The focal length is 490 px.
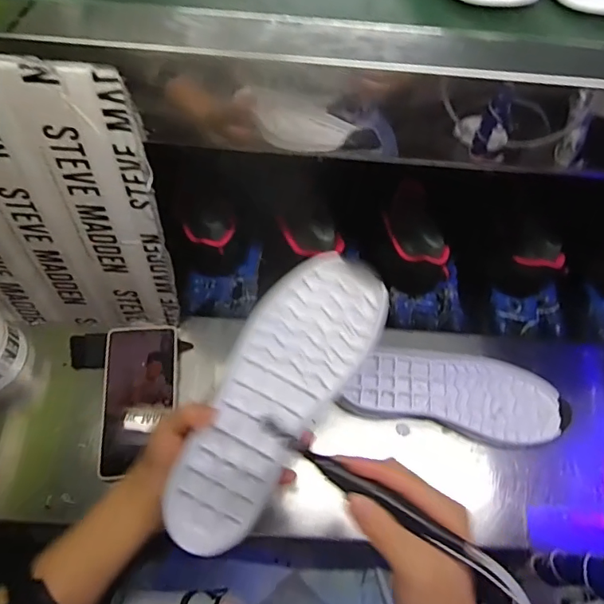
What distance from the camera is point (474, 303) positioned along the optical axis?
68.8cm

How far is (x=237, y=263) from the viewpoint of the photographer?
2.230ft

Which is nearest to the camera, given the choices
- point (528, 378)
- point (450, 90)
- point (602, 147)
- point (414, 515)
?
point (414, 515)

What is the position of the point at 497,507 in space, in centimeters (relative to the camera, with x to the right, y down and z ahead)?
(21.3, 22.4, 53.3)

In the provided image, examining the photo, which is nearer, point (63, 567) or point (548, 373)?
point (63, 567)

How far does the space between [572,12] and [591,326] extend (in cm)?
43.7

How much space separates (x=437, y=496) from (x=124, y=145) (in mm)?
341

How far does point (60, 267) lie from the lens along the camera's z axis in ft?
1.661

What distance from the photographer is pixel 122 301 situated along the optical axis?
552 mm

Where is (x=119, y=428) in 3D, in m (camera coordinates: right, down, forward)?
(-0.199, 0.137, 0.533)

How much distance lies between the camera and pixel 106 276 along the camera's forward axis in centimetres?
51.6

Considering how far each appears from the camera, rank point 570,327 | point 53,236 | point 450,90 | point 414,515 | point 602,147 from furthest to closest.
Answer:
1. point 602,147
2. point 450,90
3. point 570,327
4. point 53,236
5. point 414,515

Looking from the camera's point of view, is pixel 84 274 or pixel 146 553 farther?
pixel 146 553

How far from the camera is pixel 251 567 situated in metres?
0.598

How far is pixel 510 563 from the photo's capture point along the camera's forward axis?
55.1 cm

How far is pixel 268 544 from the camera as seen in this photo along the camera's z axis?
632 mm

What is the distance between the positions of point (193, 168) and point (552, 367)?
0.519 metres

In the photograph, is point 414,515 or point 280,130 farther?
point 280,130

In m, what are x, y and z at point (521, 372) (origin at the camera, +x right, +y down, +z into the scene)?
(0.267, 0.086, 0.596)

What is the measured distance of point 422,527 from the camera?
0.309 m

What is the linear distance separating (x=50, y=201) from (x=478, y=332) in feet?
1.789

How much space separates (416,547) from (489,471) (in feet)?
0.922

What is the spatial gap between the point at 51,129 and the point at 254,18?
0.170 metres
